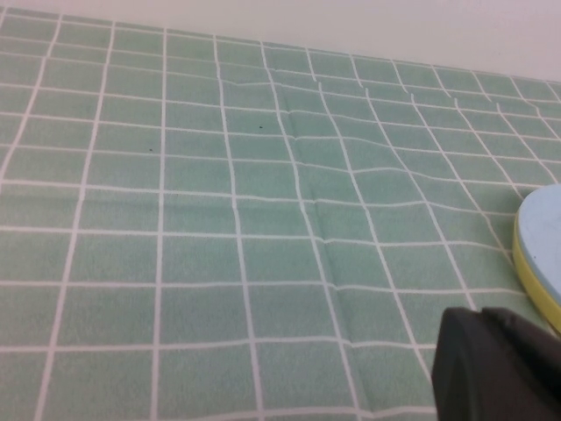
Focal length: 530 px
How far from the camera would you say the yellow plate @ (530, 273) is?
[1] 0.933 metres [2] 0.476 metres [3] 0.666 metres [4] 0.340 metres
[4]
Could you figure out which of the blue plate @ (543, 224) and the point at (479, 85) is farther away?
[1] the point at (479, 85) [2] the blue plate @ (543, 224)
[1]
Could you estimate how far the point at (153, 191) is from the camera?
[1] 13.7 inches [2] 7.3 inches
[1]
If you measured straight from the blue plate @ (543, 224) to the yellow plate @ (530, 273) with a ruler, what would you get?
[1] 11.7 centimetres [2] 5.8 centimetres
[2]
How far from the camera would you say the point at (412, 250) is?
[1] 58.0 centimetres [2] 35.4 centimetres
[2]
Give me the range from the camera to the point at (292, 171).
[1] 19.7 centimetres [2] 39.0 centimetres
[2]
